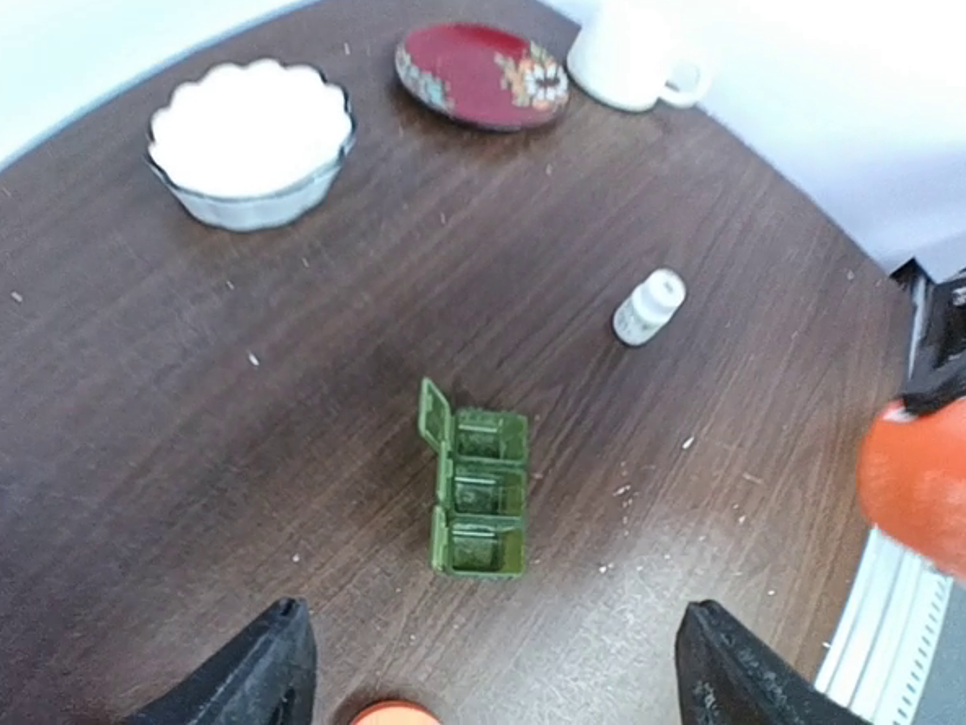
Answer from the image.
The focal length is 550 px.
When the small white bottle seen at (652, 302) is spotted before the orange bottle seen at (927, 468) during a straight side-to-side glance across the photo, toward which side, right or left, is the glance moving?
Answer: right
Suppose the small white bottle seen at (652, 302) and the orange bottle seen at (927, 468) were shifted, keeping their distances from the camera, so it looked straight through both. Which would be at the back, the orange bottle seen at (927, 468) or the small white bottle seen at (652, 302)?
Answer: the small white bottle
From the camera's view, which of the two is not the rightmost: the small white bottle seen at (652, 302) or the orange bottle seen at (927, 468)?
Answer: the small white bottle
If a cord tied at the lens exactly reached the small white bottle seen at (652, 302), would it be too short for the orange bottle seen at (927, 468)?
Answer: no
